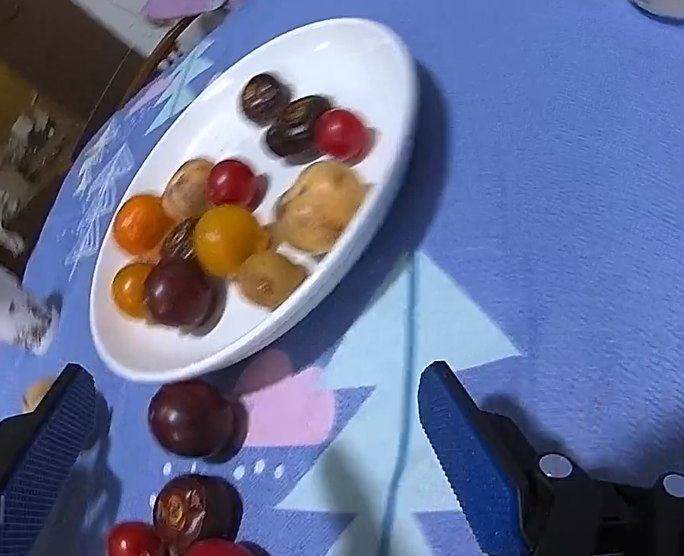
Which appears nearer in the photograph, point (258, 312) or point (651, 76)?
point (651, 76)

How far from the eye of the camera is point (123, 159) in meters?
0.510

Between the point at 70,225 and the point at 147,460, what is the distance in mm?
409

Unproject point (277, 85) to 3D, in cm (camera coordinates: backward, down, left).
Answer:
(-30.7, -13.2, 4.2)

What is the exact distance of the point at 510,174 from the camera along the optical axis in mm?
194

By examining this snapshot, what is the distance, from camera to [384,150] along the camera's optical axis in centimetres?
23.1

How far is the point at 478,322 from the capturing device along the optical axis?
0.569ft

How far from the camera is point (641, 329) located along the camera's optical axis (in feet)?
0.439

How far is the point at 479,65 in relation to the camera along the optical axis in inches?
9.18

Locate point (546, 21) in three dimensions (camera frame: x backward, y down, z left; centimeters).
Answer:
(-21.7, -13.5, -11.9)

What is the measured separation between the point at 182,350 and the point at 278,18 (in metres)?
0.342

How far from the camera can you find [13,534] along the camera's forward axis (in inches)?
2.40

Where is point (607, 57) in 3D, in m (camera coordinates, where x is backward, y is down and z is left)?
(-0.184, -0.099, -0.132)

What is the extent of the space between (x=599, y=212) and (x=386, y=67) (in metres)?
0.137

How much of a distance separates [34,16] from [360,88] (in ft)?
4.267

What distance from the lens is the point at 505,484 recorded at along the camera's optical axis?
7.9cm

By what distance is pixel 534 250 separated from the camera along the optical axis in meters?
0.172

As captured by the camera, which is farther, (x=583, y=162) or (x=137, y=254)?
(x=137, y=254)

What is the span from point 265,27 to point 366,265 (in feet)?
1.071

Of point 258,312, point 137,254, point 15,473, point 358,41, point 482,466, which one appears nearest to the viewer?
point 15,473

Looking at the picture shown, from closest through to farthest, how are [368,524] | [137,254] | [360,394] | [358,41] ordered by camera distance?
[368,524] < [360,394] < [358,41] < [137,254]

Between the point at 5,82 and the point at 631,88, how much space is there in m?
1.391

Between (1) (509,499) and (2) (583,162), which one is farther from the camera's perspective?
(2) (583,162)
